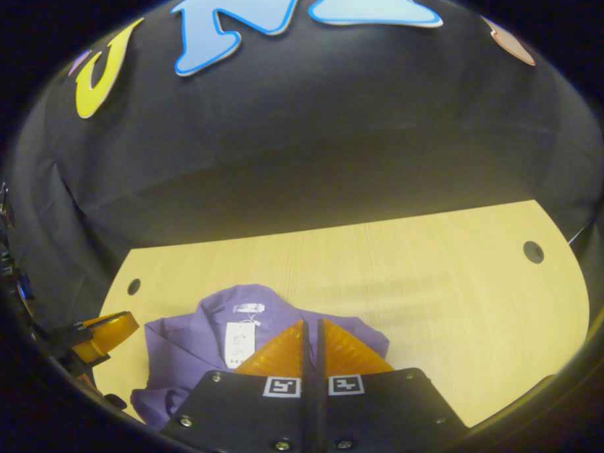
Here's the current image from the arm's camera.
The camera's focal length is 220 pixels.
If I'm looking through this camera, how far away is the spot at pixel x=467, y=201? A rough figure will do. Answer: 12 in
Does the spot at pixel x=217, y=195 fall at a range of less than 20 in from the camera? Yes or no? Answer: yes
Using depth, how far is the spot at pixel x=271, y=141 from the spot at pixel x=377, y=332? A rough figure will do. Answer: 12 in
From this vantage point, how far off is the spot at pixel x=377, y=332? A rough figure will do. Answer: 8 in
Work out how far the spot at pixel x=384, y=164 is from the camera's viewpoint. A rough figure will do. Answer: 11 in
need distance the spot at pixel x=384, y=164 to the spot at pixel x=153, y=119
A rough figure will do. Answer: 15 in
